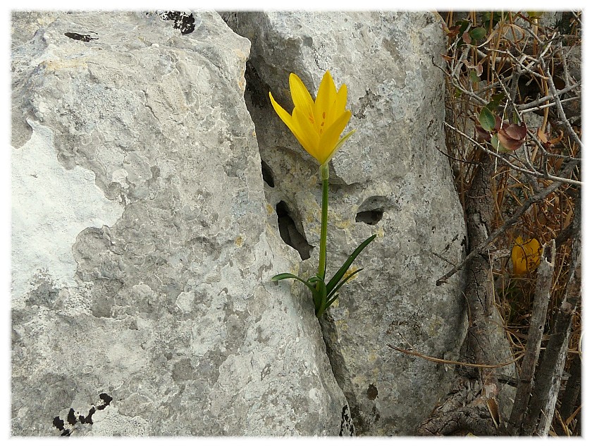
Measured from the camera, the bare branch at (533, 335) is 52.8 centimeters away.
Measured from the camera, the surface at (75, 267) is 46.5 centimeters away.
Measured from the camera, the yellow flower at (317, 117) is 51.6 centimeters away.
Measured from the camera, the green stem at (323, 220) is 53.6 centimeters away.
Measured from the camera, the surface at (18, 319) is 45.3 centimeters away.
